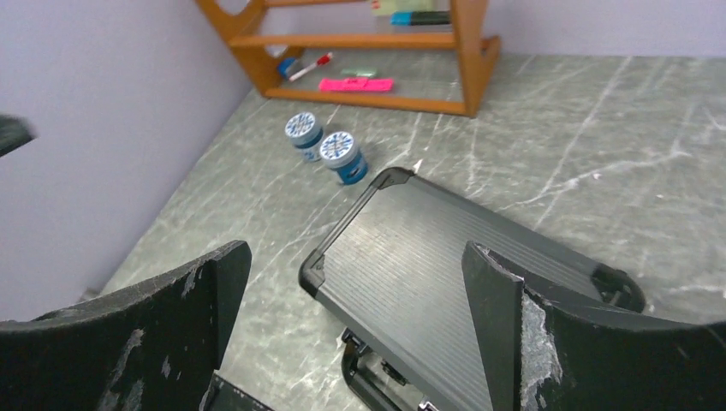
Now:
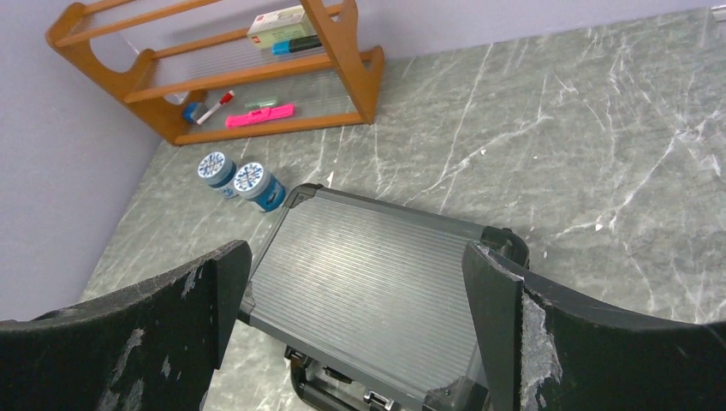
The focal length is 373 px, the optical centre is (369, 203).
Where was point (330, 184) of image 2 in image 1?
[417, 172]
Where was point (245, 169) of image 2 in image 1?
[334, 137]
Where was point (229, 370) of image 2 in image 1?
[279, 333]
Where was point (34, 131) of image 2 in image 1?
[144, 57]
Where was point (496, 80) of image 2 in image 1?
[627, 99]
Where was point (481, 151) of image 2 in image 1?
[594, 174]
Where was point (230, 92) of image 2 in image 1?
[329, 54]
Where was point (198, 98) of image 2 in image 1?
[295, 54]
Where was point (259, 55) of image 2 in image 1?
[373, 22]
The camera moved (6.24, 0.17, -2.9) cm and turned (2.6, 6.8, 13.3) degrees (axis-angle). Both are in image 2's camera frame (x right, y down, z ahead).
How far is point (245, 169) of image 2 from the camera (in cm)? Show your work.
Same point in image 1: (334, 137)
Lens distortion: small
Without the rotation = (334, 137) rotated by (-2.6, -6.8, -13.3) degrees = (277, 168)
Parallax in x = 277 - 245 = 32 px
Pixels from centre = 277 - 369 = -92 px
Depth = (focal length · move right - pixels from centre · move ahead) / parallax = (373 · 6.24 - (-92) · (-2.9)) / 32 = (2327.52 - 266.8) / 32 = 2060.72 / 32 = 64.4 cm
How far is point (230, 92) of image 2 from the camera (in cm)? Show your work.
Same point in image 1: (329, 54)
Lens distortion: small
Without the rotation = (329, 54) rotated by (-2.6, -6.8, -13.3) degrees = (253, 88)
Parallax in x = 253 - 230 = 23 px
Pixels from centre = 253 - 369 = -116 px
Depth = (focal length · move right - pixels from centre · move ahead) / parallax = (373 · 6.24 - (-116) · (-2.9)) / 23 = (2327.52 - 336.4) / 23 = 1991.12 / 23 = 86.6 cm
